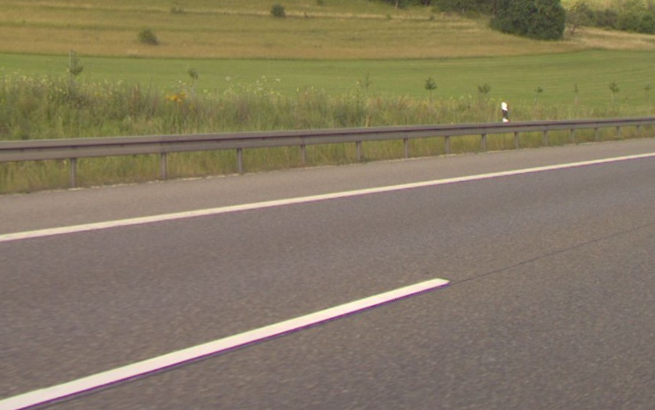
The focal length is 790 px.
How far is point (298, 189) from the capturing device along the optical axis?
12462mm

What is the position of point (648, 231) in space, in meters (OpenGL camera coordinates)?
(3.47, -0.22, -9.81)

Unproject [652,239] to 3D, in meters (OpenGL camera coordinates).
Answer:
(3.29, -0.29, -9.21)

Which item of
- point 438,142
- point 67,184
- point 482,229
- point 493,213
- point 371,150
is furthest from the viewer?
point 438,142

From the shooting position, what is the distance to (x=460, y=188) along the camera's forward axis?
43.7 ft

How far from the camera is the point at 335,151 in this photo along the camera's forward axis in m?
19.6

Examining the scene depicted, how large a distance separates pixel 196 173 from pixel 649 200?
24.2 feet

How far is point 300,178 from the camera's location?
46.6ft

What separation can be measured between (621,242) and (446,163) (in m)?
9.13

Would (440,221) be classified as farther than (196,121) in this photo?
No

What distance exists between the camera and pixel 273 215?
9.92 meters

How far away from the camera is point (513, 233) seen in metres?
9.26

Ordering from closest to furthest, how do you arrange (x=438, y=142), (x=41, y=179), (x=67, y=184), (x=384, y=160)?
1. (x=67, y=184)
2. (x=41, y=179)
3. (x=384, y=160)
4. (x=438, y=142)

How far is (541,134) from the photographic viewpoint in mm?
28255

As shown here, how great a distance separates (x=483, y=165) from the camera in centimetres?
1783

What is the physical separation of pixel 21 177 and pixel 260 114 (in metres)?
9.56

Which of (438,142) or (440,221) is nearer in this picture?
(440,221)

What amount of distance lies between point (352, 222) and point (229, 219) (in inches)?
55.2

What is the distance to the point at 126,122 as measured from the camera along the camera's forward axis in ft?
62.7

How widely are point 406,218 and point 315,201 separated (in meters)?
1.68

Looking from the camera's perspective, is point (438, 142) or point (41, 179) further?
point (438, 142)

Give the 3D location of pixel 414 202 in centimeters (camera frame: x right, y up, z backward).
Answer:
(117, 6, -1164)

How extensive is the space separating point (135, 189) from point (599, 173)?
9.12 m
